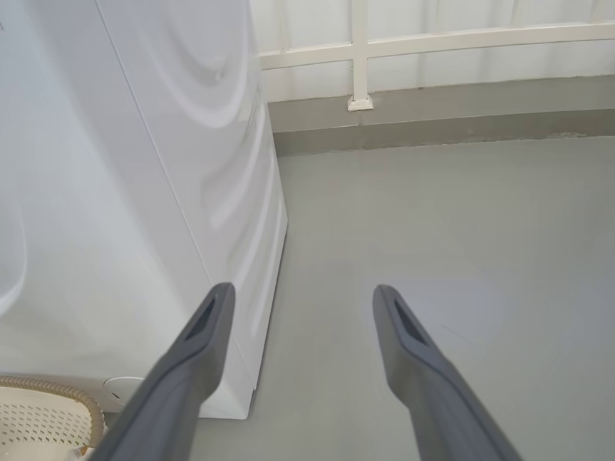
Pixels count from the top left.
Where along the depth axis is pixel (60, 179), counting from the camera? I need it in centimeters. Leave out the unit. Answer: 20.7
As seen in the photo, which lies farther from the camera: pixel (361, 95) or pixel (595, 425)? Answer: pixel (361, 95)
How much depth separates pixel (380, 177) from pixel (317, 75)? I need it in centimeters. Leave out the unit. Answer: 16.2
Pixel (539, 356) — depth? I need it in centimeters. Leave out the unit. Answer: 46.9
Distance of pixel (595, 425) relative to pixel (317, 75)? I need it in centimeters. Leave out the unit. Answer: 95.9
